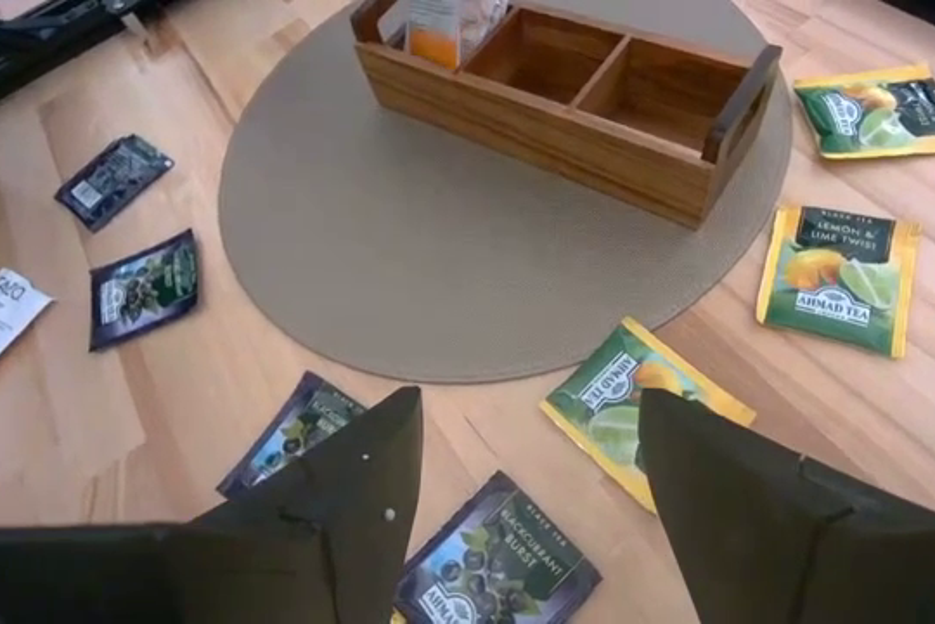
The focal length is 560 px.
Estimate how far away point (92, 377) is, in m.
0.34
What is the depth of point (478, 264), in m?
0.32
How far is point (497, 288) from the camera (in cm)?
31.4
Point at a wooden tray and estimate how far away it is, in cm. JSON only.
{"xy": [606, 103], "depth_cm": 33.0}
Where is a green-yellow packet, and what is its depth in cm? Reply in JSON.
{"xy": [880, 113], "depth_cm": 31.5}
